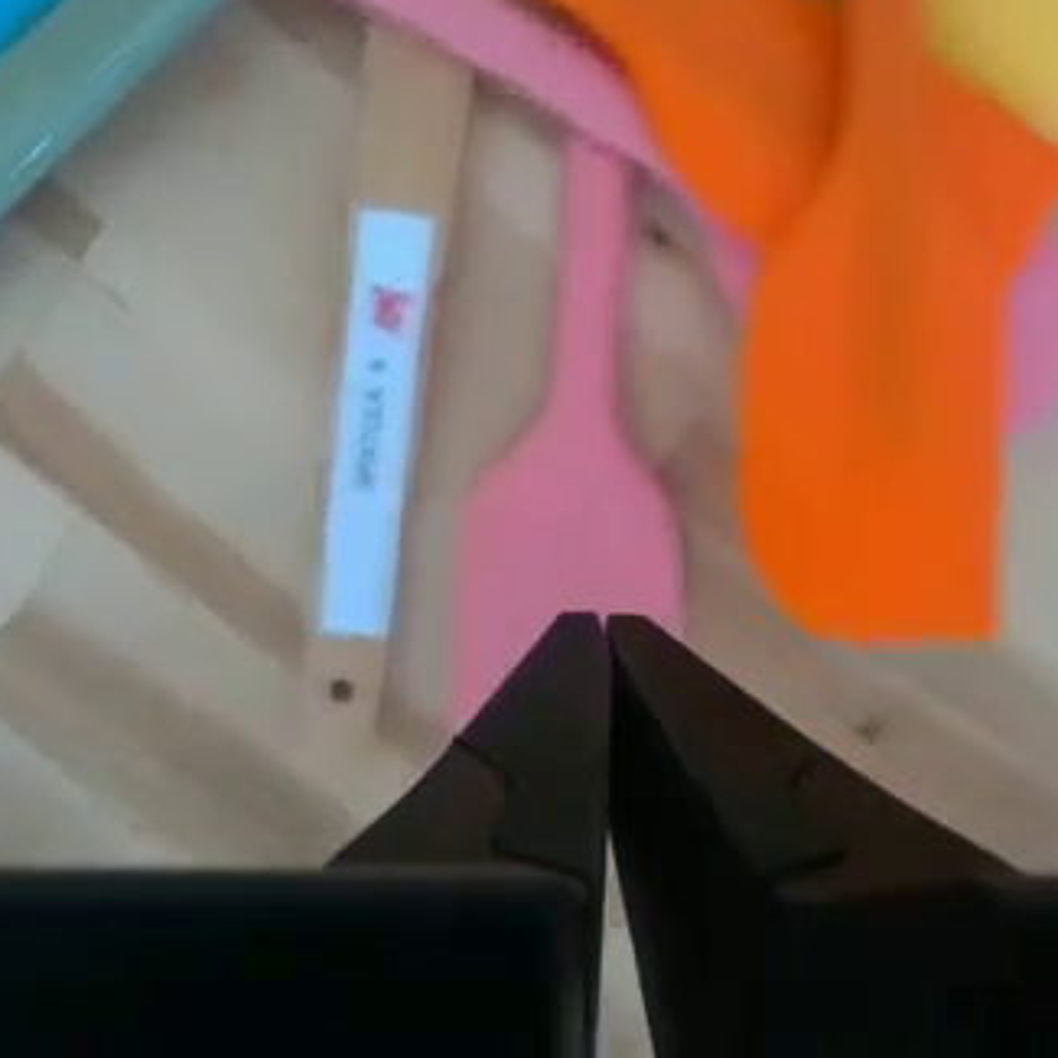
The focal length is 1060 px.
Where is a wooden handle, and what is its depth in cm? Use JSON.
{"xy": [415, 79], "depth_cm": 16.6}
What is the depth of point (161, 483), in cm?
18.4
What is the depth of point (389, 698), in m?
0.188
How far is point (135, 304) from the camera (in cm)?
18.0
